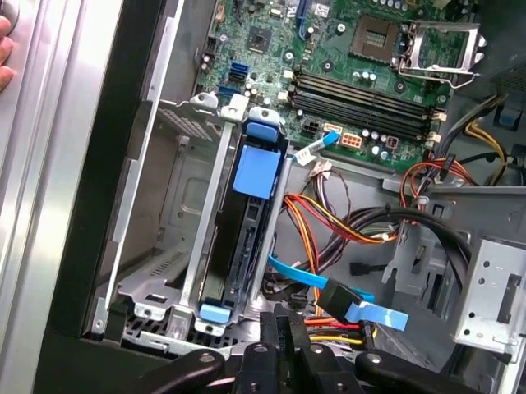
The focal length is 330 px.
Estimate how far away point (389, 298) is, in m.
0.34
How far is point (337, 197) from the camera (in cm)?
33.5
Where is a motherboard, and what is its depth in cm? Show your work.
Location: (316, 61)
Edge pixels: (209, 34), (449, 89)
Apparent size = sqrt((449 - 209)^2 + (89 - 34)^2) = 246 px
True size ≈ 24.2 cm
Distance = focal length * true size / apparent size = 330 * 24.2 / 246 = 32.5 cm
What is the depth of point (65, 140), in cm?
33.5
